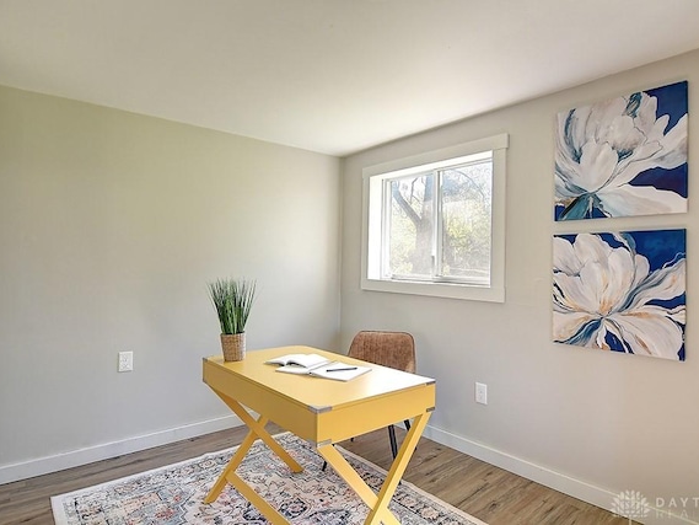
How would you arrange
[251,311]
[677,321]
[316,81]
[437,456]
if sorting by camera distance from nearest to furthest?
[677,321]
[316,81]
[437,456]
[251,311]

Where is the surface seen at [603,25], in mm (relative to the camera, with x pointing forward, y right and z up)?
(1654, 1004, 936)

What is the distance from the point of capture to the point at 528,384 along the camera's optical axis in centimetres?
243

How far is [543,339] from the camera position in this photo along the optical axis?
236cm

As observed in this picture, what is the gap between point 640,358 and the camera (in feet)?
6.52

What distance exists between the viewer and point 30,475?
8.05 ft

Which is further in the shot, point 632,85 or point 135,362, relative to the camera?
point 135,362

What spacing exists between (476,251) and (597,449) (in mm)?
1322

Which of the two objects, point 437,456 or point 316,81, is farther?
point 437,456

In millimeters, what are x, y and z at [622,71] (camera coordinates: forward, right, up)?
(2050, 1336, 932)

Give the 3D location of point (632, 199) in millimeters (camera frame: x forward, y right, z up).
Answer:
(1989, 1344, 298)

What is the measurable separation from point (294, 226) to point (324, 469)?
6.08ft

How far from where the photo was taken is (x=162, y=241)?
9.56 feet

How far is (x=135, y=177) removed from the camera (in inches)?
111

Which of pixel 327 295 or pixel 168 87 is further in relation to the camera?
pixel 327 295

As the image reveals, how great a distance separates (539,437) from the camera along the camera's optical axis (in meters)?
2.37

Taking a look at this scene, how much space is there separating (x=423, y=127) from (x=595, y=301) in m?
1.59

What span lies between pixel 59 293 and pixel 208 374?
1186mm

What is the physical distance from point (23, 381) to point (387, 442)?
2.23 meters

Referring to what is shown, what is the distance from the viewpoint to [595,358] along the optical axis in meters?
2.15

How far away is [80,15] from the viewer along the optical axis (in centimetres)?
170

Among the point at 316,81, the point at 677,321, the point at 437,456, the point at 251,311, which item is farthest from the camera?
the point at 251,311

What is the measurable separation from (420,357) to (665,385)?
148cm
